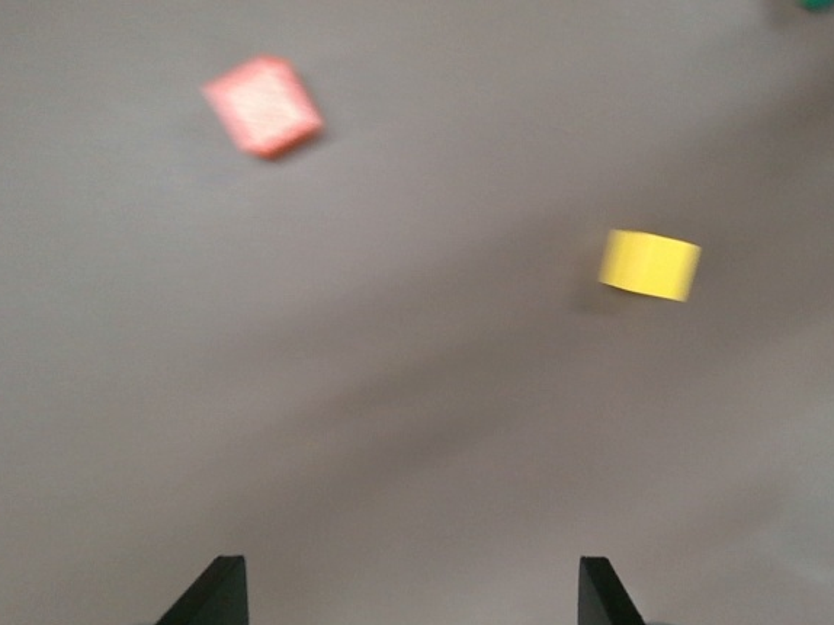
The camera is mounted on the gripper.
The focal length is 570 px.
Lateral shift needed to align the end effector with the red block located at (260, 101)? Left 12.1 cm.
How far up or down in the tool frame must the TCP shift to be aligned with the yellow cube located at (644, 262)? Up 11.4 cm.
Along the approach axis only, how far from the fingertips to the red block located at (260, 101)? 24.1 cm.
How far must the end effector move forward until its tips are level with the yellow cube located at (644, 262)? 32.9 cm.
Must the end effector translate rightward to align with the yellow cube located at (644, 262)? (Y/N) Y.
